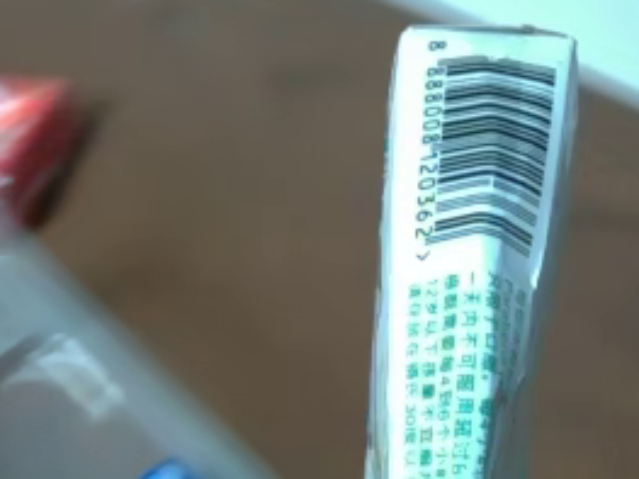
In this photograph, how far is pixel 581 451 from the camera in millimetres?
345

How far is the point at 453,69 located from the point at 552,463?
298 mm

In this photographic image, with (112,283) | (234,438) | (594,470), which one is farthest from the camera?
(112,283)

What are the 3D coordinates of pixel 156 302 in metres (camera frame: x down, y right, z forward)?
(0.034, -0.082, 0.425)

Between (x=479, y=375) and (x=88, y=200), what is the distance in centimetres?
41.5

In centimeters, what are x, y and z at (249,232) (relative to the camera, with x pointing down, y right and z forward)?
(-0.3, -3.6, 44.2)

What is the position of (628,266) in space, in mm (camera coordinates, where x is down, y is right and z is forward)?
(14, 162, 395)

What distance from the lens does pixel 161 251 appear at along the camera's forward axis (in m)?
0.443

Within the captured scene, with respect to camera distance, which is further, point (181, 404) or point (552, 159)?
point (181, 404)

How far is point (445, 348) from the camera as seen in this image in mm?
85

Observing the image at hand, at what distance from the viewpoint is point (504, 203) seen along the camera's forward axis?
86mm

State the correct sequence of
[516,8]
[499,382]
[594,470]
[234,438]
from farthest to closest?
[516,8] → [234,438] → [594,470] → [499,382]

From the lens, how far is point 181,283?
43.0cm

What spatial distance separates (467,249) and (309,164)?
14.98 inches

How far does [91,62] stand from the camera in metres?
0.535

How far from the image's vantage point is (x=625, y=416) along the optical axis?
350 millimetres

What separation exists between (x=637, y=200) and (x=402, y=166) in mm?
368

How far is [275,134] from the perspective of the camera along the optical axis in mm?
479

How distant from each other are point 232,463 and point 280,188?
0.159 m

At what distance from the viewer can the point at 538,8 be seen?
0.461 meters

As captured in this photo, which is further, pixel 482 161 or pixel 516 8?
pixel 516 8

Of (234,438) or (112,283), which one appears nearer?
(234,438)

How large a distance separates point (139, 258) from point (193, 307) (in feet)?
0.148
